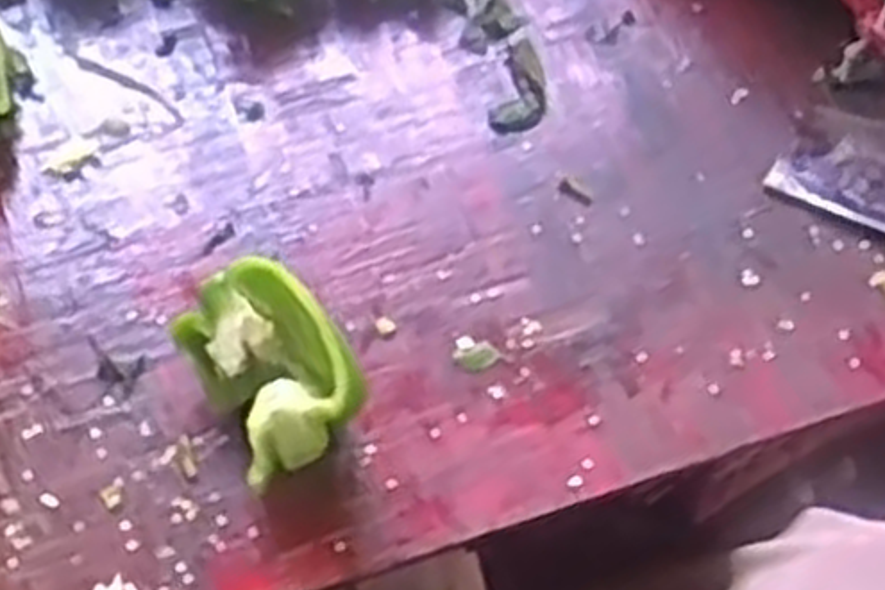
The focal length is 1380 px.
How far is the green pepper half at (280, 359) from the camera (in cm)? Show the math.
Edges: (223, 268), (324, 455)
Physical span ≈ 9.7 cm
Span in pixels = √((324 − 223)² + (455 − 268)²) = 213 px
Depth = focal length × physical span ÷ span in pixels = 1380 × 9.7 ÷ 213 = 62.8 cm
